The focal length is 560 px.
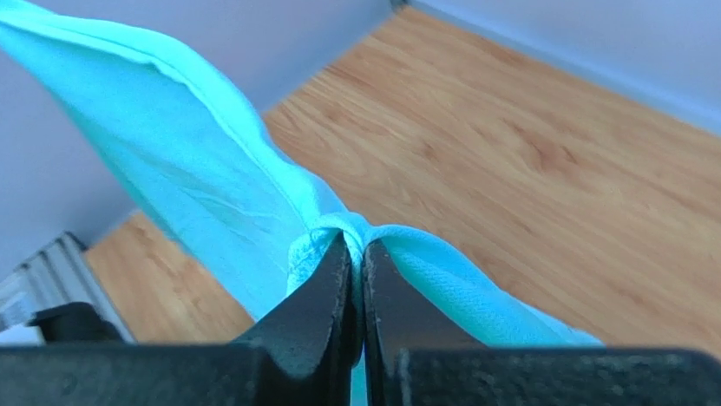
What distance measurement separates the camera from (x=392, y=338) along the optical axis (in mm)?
77

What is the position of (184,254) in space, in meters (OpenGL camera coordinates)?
(-0.251, -0.073, -0.804)

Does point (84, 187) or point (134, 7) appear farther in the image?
point (84, 187)

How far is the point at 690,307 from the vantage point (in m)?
0.595

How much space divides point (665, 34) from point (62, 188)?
87.8 centimetres

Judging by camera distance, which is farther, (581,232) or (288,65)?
(288,65)

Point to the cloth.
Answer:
[193, 153]

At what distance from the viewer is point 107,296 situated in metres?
0.794

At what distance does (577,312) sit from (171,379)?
64.9 cm

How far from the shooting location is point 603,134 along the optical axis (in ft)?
2.468

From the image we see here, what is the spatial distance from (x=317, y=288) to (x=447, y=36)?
0.921 m

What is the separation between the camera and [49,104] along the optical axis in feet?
2.517

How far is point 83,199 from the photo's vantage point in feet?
2.881

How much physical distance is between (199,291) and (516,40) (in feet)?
2.046

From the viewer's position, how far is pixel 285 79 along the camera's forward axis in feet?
3.263

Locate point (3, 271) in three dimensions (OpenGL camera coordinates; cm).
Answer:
(-54.3, -10.3, -85.5)

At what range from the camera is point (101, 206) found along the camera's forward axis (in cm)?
90.3
